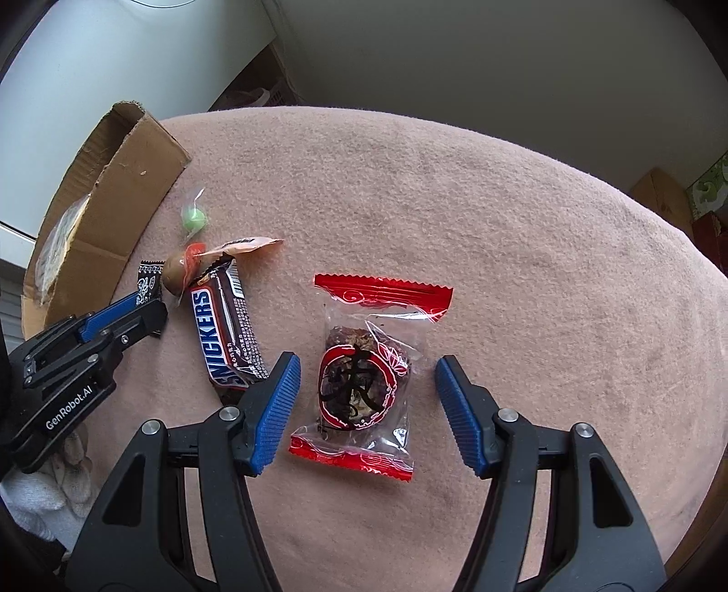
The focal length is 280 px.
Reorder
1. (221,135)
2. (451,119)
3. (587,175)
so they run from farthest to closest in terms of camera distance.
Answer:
(451,119)
(221,135)
(587,175)

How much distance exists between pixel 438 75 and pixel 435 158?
1.556ft

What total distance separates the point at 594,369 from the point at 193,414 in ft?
0.741

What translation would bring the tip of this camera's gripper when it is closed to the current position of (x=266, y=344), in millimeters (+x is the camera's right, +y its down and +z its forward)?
(-52, -8, 6)

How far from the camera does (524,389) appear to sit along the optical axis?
0.360 ft

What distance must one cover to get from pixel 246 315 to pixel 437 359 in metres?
0.096

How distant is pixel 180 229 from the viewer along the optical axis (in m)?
0.163

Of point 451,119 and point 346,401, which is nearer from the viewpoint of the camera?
point 346,401

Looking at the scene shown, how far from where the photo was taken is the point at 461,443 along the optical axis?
78mm

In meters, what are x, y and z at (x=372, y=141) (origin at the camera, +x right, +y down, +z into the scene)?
(0.004, -0.088, 0.152)

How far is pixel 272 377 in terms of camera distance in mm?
95

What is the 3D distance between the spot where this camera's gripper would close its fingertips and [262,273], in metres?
0.074

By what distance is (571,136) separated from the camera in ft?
1.347

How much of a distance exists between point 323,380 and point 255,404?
3.2cm

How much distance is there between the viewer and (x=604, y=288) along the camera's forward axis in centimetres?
11.1

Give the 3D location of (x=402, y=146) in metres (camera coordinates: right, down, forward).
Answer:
(0.022, -0.083, 0.148)

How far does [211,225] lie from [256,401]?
0.127 m

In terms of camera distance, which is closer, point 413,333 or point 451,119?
point 413,333

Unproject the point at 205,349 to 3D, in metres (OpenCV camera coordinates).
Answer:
(-0.077, 0.029, 0.118)

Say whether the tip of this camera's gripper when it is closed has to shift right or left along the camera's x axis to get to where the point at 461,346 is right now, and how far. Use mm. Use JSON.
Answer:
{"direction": "right", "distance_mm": 42}

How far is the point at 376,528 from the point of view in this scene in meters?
0.105

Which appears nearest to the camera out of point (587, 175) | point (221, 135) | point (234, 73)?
point (587, 175)

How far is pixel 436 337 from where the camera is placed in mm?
123

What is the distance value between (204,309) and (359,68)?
61.8 cm

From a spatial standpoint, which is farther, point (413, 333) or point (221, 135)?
point (221, 135)

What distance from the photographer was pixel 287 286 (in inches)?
5.52

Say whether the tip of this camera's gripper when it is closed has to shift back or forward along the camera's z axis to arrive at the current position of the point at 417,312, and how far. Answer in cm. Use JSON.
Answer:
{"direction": "back", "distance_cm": 1.9}
